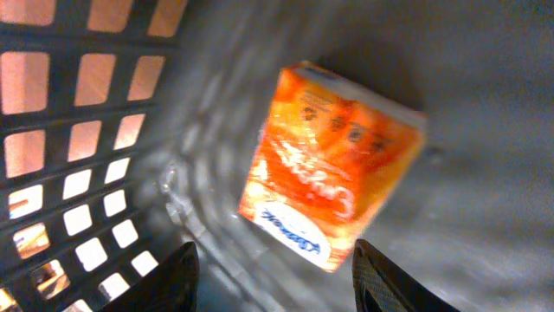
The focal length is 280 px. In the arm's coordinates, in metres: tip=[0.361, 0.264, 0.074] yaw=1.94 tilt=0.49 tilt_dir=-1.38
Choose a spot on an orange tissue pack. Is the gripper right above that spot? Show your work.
Orange tissue pack: at (343, 138)
Going straight down, the gripper lands at: (302, 221)
Error right in the picture ≈ 0.014 m
Error up in the picture ≈ 0.038 m
Picture right, in the arm's axes = (cos(yaw), sin(yaw)) = (cos(1.94), sin(1.94)) = (-0.361, 0.933)
Picture up, in the arm's axes = (-sin(yaw), cos(yaw)) = (-0.933, -0.361)
Move = error right * picture right + error up * picture up = 0.014 * (-0.361, 0.933) + 0.038 * (-0.933, -0.361) = (-0.041, -0.001) m
Target = tip + move = (0.361, 0.264) + (-0.041, -0.001) = (0.320, 0.263) m
Length of the move = sqrt((-0.041)^2 + (-0.001)^2) = 0.041 m
Lined up (within 0.02 m)? 0.041 >= 0.02, so no
